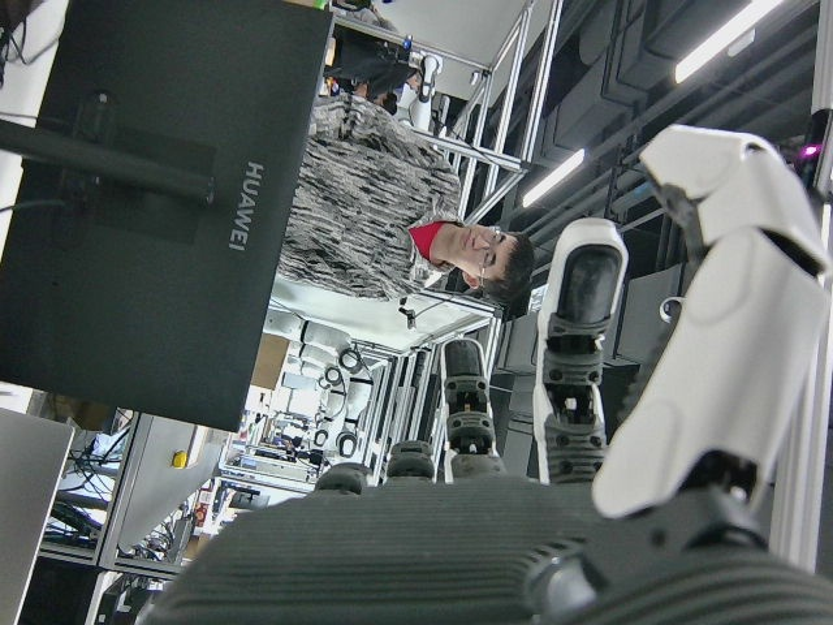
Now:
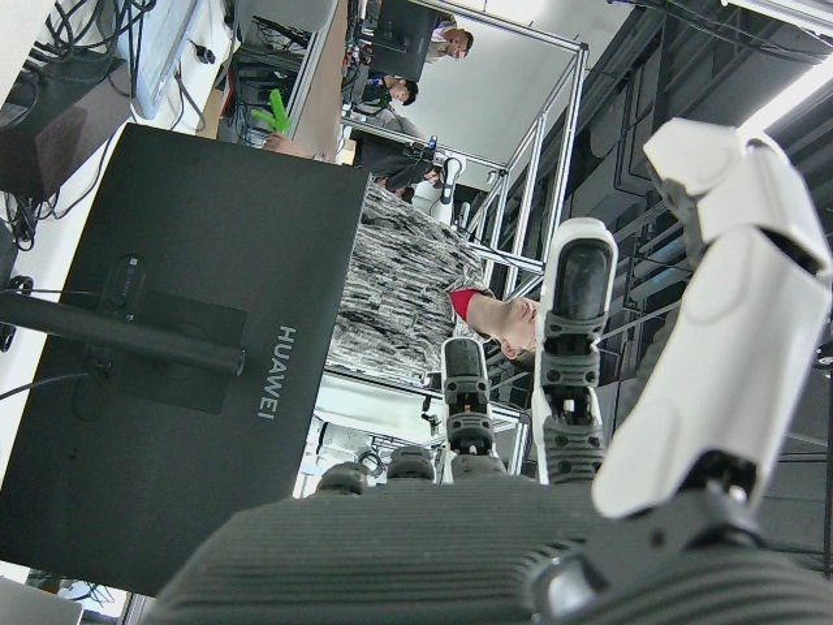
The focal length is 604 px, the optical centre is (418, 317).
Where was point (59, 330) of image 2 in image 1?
[35, 152]
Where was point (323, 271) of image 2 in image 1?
[289, 111]
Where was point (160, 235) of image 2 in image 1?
[128, 72]
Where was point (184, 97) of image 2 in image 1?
out of view
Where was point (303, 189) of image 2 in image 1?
[269, 29]
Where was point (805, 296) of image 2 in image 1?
moved
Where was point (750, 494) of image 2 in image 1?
on the gripper
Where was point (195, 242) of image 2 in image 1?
[163, 80]
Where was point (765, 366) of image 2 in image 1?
moved
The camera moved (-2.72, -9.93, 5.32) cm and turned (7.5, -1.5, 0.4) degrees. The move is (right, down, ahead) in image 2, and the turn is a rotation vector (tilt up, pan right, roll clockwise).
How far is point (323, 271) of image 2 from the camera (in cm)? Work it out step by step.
Match in image 1: (289, 111)
Lens distortion: small
Corrected for the turn = (289, 111) rotated by (-7.5, 1.5, -0.4) degrees = (309, 198)
Parallax in y = 198 - 271 = -73 px
Pixels from centre = 198 - 317 = -119 px
Depth = (focal length * move down - pixels from centre * move ahead) / parallax = (604 * (-9.93) - (-119) * 5.32) / (-73) = (-5997.72 - (-633.08)) / (-73) = -5364.64 / (-73) = 73.5 cm
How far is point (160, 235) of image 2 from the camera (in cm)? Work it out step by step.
Match in image 1: (128, 72)
Lens distortion: small
Corrected for the turn = (128, 72) rotated by (-7.5, 1.5, -0.4) degrees = (158, 164)
Parallax in y = 164 - 235 = -71 px
Pixels from centre = 164 - 317 = -153 px
Depth = (focal length * move down - pixels from centre * move ahead) / parallax = (604 * (-9.93) - (-153) * 5.32) / (-71) = (-5997.72 - (-813.96)) / (-71) = -5183.76 / (-71) = 73.0 cm
